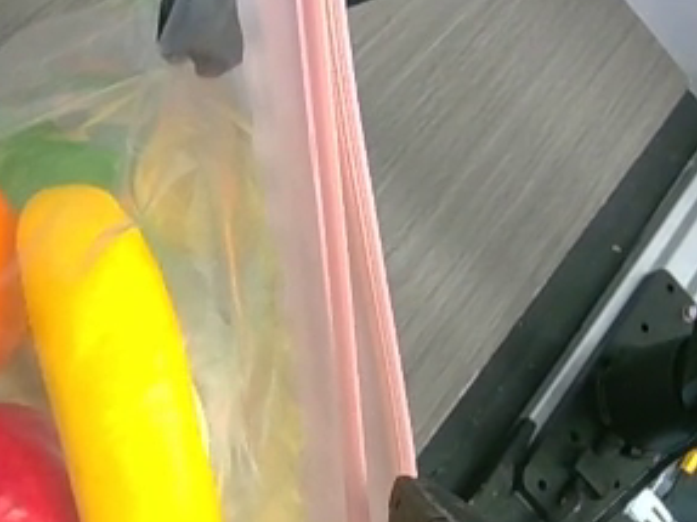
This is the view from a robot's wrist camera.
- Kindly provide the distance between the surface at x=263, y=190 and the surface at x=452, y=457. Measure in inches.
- Approximately 16.5in.
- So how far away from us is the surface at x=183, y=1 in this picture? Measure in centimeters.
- Approximately 17.2cm.
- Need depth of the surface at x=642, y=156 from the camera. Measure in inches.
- Approximately 28.0in.
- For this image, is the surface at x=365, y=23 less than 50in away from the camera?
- Yes.
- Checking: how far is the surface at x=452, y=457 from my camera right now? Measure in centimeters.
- Approximately 55.0cm.
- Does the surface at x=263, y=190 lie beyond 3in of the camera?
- Yes.
